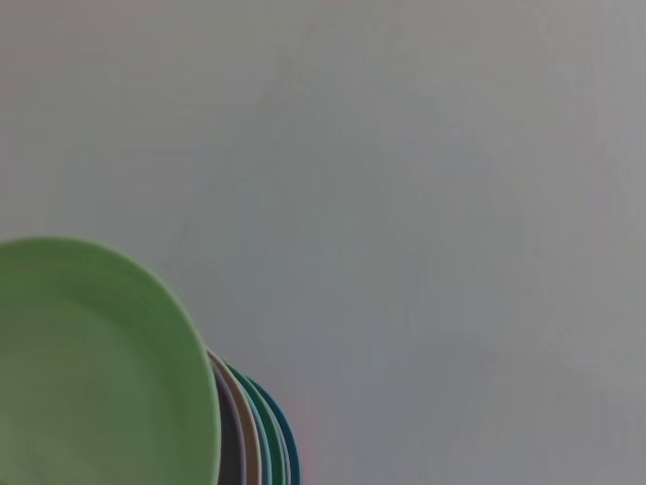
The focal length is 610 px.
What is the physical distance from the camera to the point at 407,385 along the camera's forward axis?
523mm

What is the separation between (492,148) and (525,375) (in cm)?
21.3

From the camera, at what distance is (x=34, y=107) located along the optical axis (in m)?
0.629

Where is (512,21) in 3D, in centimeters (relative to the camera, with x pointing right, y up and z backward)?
(18.3, 22.3, -61.8)

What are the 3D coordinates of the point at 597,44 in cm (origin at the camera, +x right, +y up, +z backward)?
(25.7, 19.2, -59.5)

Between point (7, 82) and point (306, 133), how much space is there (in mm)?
312

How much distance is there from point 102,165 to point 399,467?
404 millimetres

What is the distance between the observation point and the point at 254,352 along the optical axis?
556 millimetres

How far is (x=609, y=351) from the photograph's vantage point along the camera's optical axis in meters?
0.502

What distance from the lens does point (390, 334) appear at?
0.542 m

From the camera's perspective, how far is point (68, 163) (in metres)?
0.617

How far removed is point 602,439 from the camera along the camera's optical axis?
480 mm

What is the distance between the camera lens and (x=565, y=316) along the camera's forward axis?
52.1 cm

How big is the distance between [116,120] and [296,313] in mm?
276

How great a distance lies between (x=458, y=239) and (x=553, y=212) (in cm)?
8.7

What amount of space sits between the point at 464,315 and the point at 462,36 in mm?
287

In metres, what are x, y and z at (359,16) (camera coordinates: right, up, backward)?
(0.032, 0.241, -0.653)

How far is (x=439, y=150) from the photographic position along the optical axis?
0.593 metres
